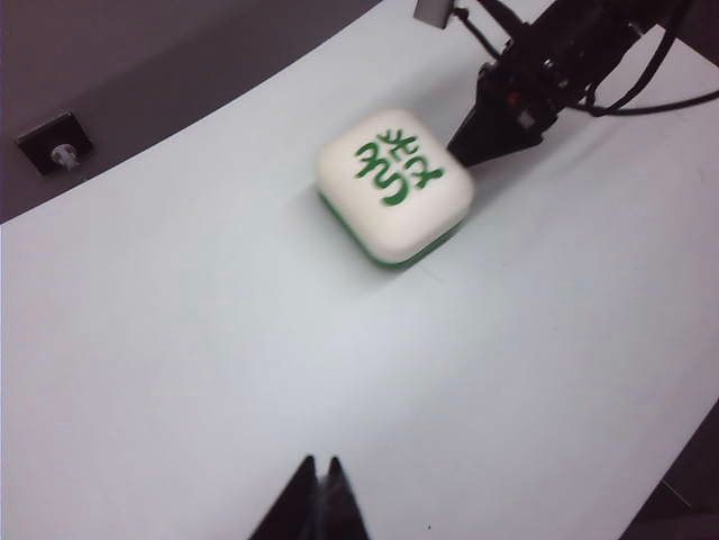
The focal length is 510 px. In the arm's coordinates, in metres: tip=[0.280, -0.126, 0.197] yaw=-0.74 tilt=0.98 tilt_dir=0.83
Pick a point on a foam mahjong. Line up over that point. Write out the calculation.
Foam mahjong: pixel (394, 186)
Where the gripper would land: (346, 518)
Gap right in the picture ≈ 0.025 m
Gap up in the picture ≈ 0.202 m
Picture right, in the arm's axes = (cos(yaw), sin(yaw)) = (cos(-0.74), sin(-0.74)) = (0.738, -0.674)
Picture up, in the arm's axes = (-sin(yaw), cos(yaw)) = (0.674, 0.738)
Move = gap right * picture right + gap up * picture up = 0.025 * (0.738, -0.674) + 0.202 * (0.674, 0.738) = (0.155, 0.132) m
Goal = tip + move = (0.280, -0.126) + (0.155, 0.132) = (0.435, 0.006) m
Distance to move = sqrt(0.155^2 + 0.132^2) = 0.204 m
Lined up before the move (within 0.02 m)? 0.204 >= 0.02, so no
